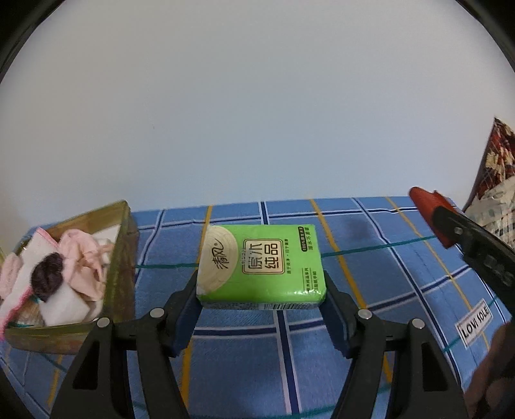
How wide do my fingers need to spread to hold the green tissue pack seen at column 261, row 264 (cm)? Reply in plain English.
Roughly 6cm.
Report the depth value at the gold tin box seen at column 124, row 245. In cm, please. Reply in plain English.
It's about 16cm away.
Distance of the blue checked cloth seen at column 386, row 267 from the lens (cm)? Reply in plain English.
I'd estimate 18cm.
